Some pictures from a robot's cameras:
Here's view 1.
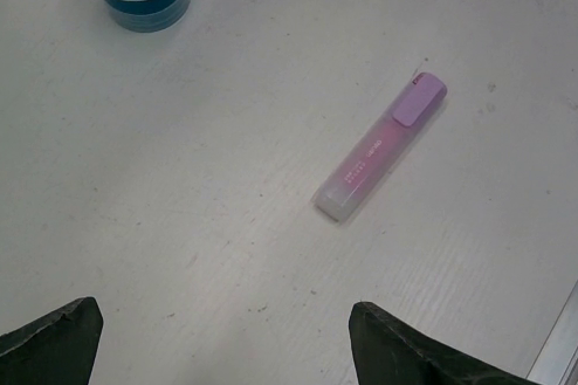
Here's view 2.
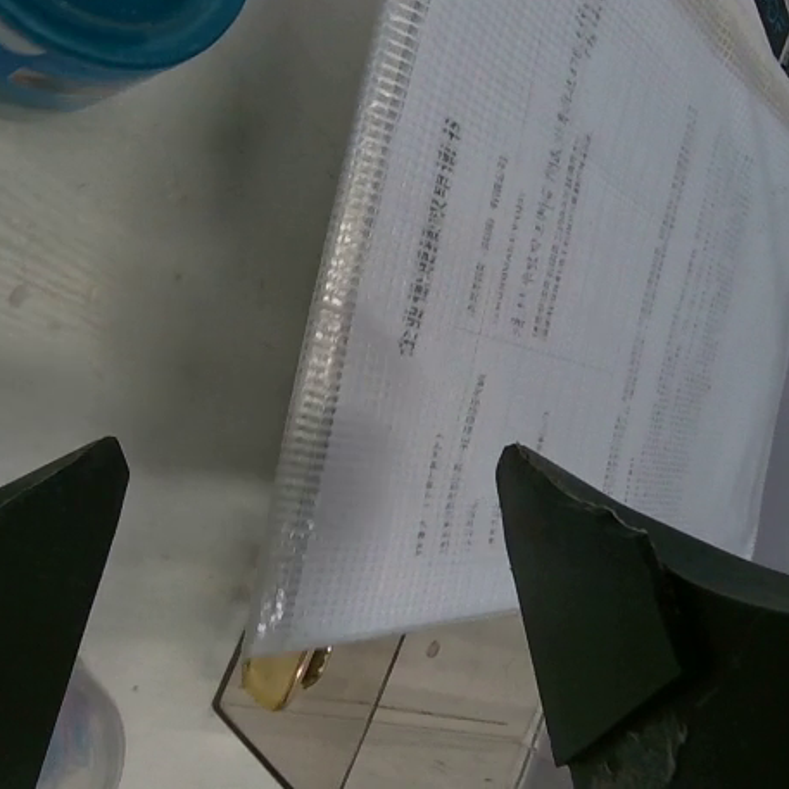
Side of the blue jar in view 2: left.
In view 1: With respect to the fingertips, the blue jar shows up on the left side of the frame.
